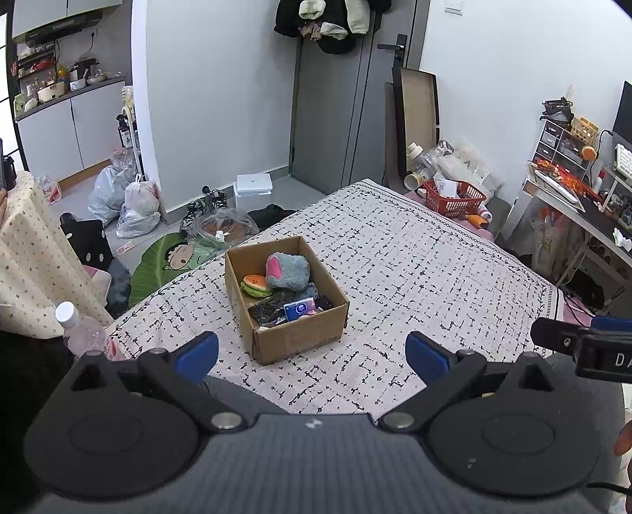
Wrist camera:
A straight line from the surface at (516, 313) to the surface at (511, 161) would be 76.8 cm long.
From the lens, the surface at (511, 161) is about 96.4 cm away.
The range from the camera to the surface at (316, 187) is 184.2 cm.
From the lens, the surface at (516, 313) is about 54.9 cm away.
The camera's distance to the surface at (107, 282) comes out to 94.4 cm.
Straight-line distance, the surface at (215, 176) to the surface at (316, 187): 64.2 cm.
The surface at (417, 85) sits 94.2 cm from the camera.
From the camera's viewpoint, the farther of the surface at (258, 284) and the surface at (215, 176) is the surface at (215, 176).
